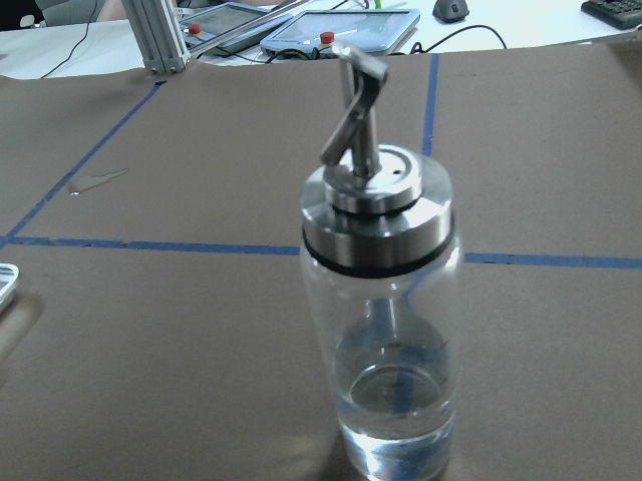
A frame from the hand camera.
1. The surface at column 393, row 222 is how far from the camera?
14.1cm
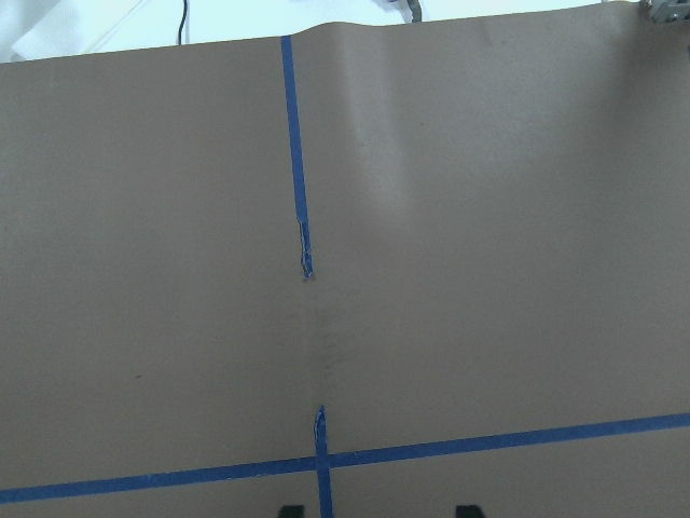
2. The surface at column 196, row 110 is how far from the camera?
48.0cm
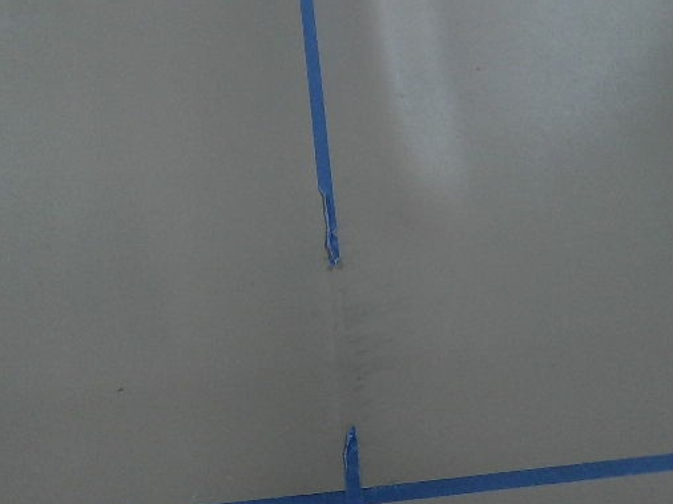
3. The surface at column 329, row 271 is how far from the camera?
41.7cm
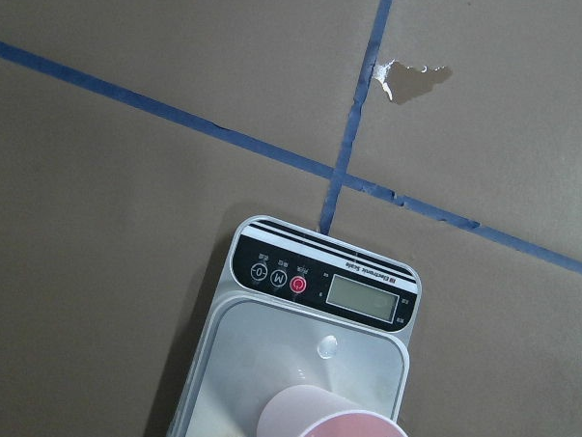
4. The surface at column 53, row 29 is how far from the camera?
30.3cm
